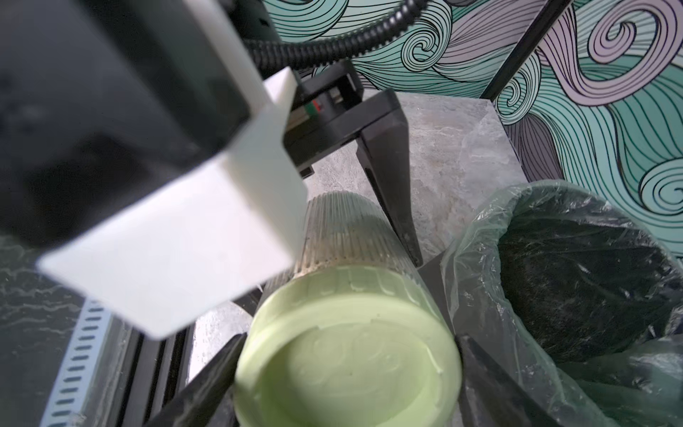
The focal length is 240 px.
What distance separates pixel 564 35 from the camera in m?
0.547

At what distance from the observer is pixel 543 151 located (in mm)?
590

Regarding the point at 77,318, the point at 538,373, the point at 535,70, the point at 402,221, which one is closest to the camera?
the point at 402,221

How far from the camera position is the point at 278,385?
8.2 cm

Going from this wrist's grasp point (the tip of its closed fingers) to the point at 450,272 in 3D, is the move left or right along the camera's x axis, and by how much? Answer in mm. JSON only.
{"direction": "right", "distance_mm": 91}

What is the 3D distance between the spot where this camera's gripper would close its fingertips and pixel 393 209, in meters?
0.059

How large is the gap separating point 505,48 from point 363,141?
2.503 feet

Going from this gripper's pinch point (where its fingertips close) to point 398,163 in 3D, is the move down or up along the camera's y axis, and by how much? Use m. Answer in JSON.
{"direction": "up", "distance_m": 0.070}

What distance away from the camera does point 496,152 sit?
2.063ft

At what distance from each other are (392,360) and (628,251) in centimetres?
31.6

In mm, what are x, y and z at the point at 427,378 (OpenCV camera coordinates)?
(29, 57, 87)

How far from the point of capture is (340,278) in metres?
0.076

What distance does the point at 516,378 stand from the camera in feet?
0.537

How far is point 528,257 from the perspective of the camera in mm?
333

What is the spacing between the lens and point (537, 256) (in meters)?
0.323

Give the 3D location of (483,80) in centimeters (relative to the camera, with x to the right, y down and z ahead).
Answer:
(39.8, -35.7, 70.6)

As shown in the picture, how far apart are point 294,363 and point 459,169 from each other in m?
0.594

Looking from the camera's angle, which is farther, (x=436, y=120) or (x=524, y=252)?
(x=436, y=120)

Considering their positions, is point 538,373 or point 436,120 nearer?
point 538,373

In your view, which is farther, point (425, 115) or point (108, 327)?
point (425, 115)

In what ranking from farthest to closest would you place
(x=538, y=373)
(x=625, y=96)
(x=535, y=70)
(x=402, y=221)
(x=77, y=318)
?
(x=535, y=70), (x=625, y=96), (x=77, y=318), (x=538, y=373), (x=402, y=221)

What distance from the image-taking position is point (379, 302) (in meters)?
0.072

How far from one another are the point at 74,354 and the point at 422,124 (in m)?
0.744

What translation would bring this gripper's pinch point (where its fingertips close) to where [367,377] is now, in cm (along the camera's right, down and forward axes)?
(0.6, 0.5, -1.0)

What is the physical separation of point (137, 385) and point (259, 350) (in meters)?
0.389

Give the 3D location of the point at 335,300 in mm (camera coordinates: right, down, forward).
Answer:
(-4, 24, 70)

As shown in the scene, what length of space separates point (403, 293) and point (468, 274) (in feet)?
0.474
